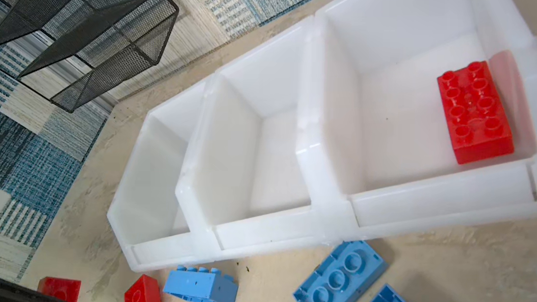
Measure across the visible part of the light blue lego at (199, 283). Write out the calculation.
Actual span ≈ 6.8 cm
Opposite edges: (167, 278), (237, 291)
Span in the image = √((237 − 167)² + (291 − 278)²) = 71 px
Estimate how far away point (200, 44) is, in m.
0.635
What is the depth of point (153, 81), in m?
0.740
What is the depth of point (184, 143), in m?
0.446
